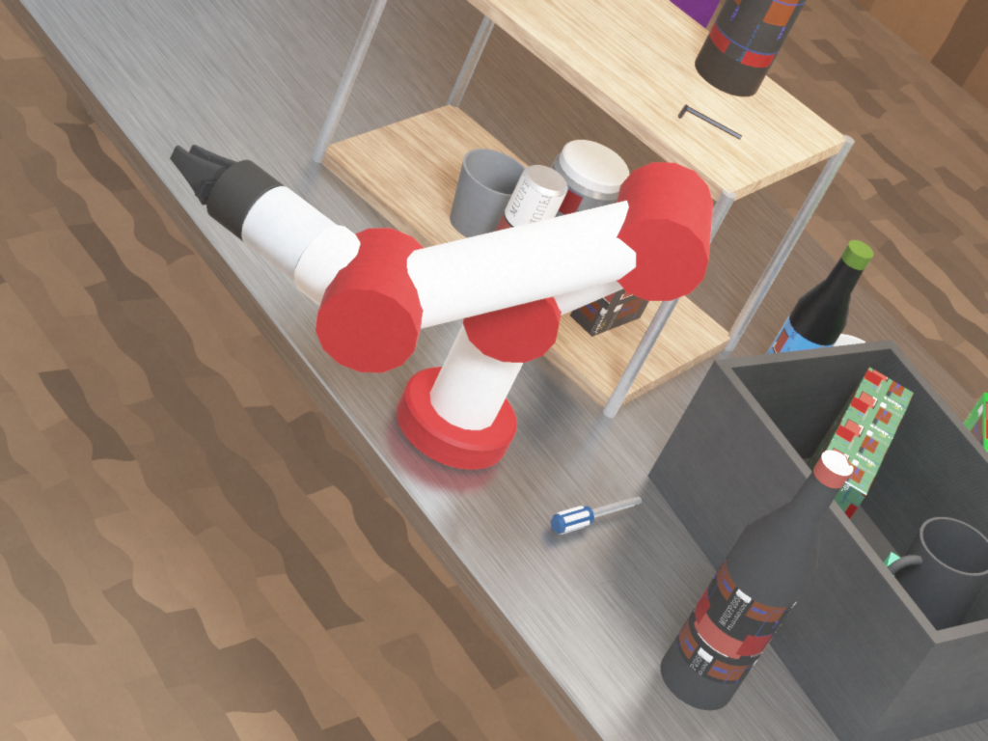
Between point (507, 41) and the screwdriver at (586, 515), which is nearer the lens?
The screwdriver at (586, 515) is the nearer one.
Give an estimate of the distance between the screwdriver at (586, 515) and the hex key at (708, 121).
They're about 43 cm apart.
How much depth separates the mug at (944, 569) from point (480, 221)?
Just about 36 cm.
How far off is the bottle at (752, 593) from whoever took this picture?
It's roughly 194 cm from the lens.
How long would a straight line from the mug at (944, 569) to the bottle at (752, 593) be?
That's roughly 23 cm.
What depth does the camera see the hex key at (708, 121) at?
Around 222 cm.
Does the camera see point (504, 233) at a greater distance than point (699, 293)?
no
